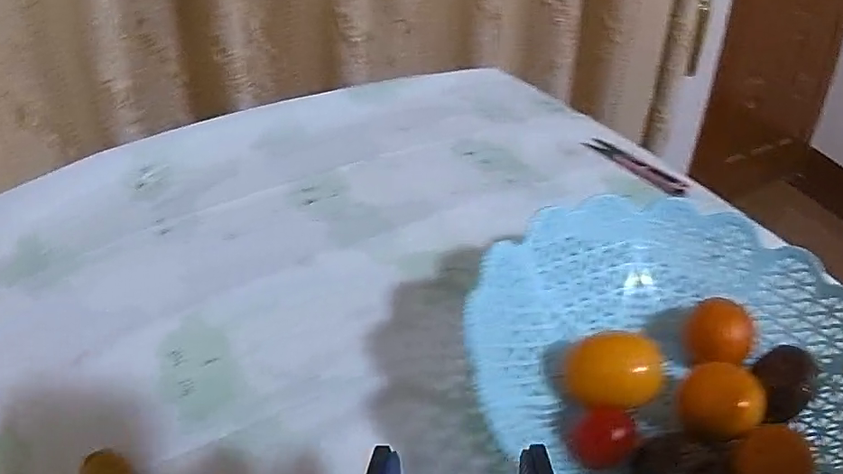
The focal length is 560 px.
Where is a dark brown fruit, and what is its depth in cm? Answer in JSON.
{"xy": [788, 370], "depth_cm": 23.4}
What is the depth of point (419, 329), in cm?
28.9
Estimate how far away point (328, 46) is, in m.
0.638
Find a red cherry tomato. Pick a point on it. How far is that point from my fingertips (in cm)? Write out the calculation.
Where the fingertips would meet: at (457, 464), depth ≈ 13.1 cm
Red cherry tomato: at (602, 440), depth ≈ 22.1 cm
Ahead = object depth - fingertip depth = 22.1 - 13.1 = 9.0 cm
Right of the fingertips ≈ 6.0 cm
Down from the fingertips ≈ 1.5 cm
Total distance = √(ahead² + right² + down²) = √(9.0² + 6.0² + 1.5²) = 10.9 cm
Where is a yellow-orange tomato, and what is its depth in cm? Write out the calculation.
Pixel: (617, 370)
Opposite edges: (614, 331), (614, 406)
Size in pixels = 406 - 331 = 75 px
Physical size ≈ 3.3 cm
Depth = focal length × physical size / size in pixels = 560 × 3.3 / 75 = 24.6 cm
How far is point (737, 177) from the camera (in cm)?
180.9
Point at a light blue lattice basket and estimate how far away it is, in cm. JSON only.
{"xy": [602, 264], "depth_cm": 28.8}
